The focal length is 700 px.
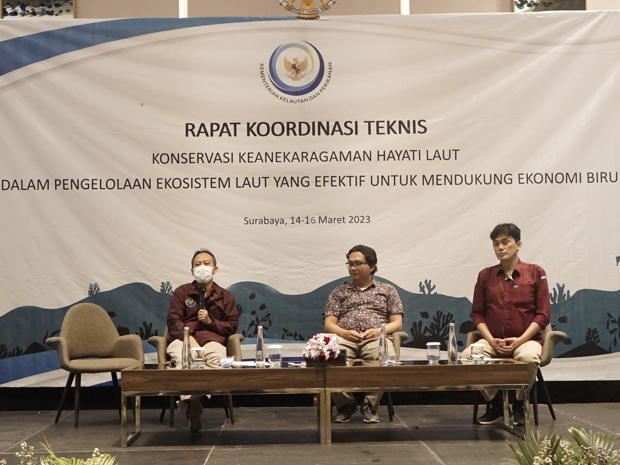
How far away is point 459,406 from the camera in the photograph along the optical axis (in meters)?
5.11

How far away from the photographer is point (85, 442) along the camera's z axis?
3.93m

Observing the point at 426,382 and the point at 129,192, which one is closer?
the point at 426,382

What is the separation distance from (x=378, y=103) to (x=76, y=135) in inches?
87.8

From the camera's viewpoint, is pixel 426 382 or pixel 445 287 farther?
pixel 445 287

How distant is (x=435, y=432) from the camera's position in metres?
4.10

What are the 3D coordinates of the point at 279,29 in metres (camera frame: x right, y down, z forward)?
(-0.22, -1.51, 5.19)

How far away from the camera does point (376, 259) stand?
14.9ft

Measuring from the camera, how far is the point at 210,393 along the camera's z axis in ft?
11.9

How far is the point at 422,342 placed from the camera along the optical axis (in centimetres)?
510

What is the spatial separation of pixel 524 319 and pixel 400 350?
41.4 inches

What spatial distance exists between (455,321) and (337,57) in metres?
2.12

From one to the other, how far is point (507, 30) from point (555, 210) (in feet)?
4.49

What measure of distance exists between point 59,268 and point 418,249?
8.53 feet

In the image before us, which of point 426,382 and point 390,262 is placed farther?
point 390,262

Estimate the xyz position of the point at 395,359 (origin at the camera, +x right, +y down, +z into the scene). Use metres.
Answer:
(0.46, 0.69, 3.81)

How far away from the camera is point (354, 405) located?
171 inches

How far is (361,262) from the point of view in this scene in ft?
14.7

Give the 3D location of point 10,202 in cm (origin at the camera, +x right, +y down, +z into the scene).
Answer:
(-218, -22, 504)

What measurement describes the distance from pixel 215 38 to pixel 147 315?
6.88 ft

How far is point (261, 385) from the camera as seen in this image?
364 cm
